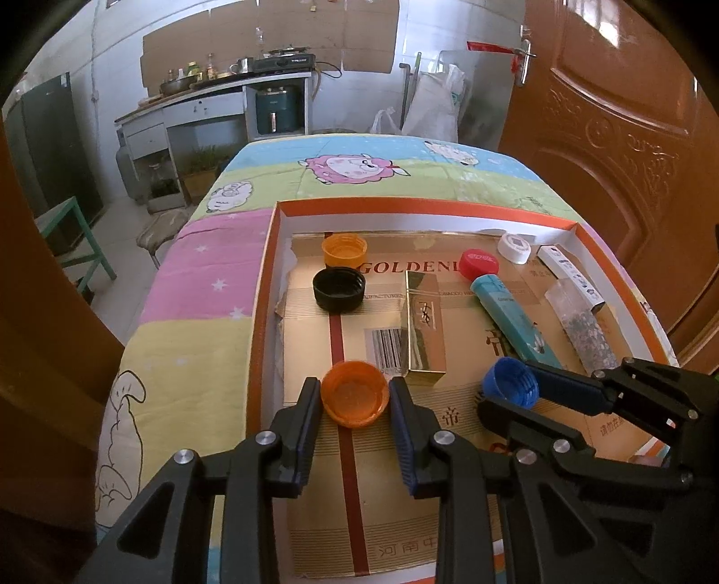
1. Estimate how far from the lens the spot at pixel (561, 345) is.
around 15.3 centimeters
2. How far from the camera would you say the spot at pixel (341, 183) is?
around 27.8 centimeters
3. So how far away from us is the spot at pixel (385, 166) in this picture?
around 31.8 centimeters
